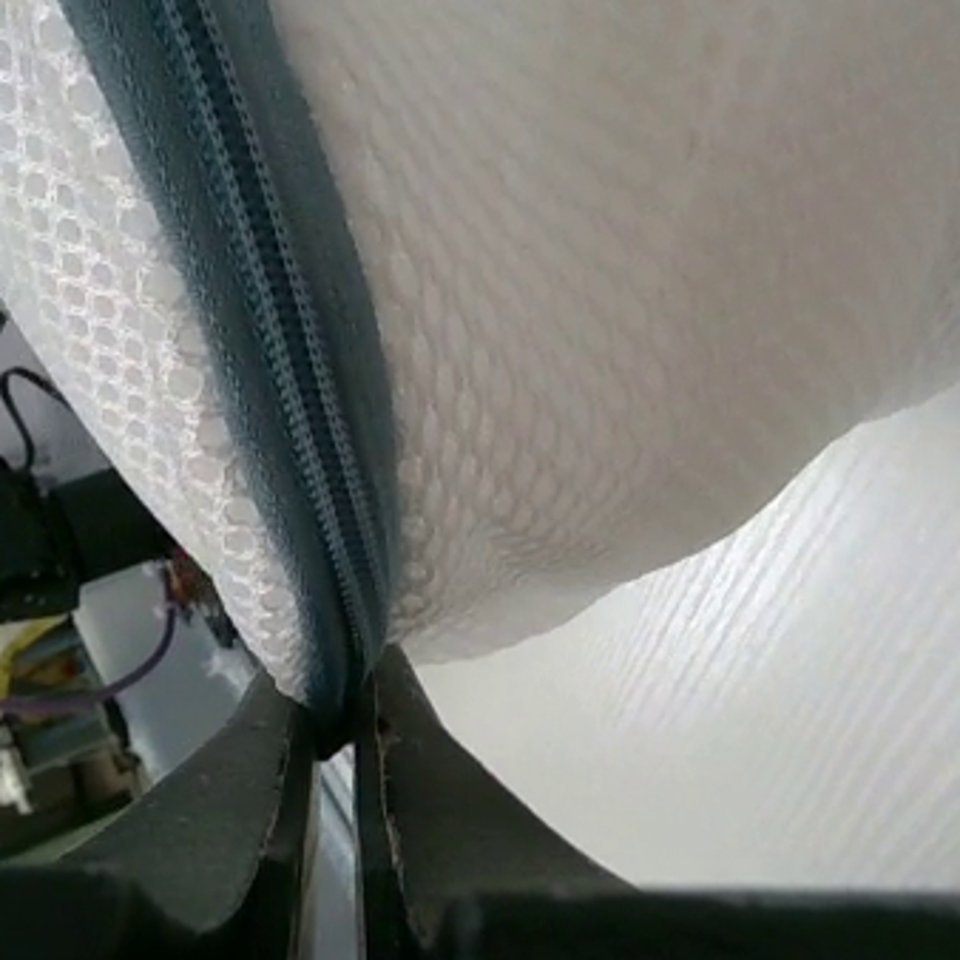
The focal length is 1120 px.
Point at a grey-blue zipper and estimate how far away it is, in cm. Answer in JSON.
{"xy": [163, 1], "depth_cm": 7.9}
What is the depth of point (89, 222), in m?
0.092
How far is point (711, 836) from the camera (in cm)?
29.1
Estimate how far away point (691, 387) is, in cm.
11.4
